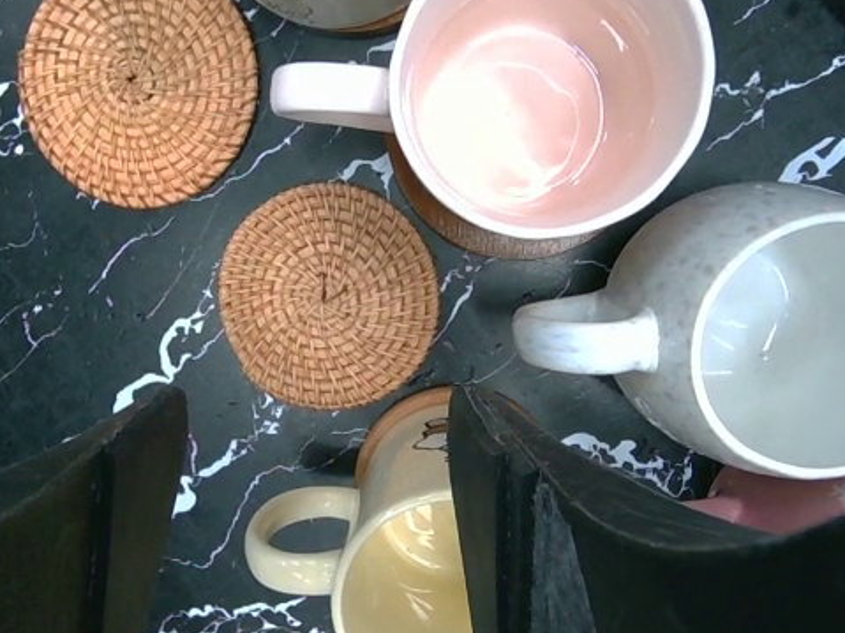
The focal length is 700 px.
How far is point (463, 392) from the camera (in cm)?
13.7
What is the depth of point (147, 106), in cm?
29.7
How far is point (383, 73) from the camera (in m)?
0.206
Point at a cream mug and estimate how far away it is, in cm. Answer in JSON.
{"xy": [750, 321], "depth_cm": 27.3}
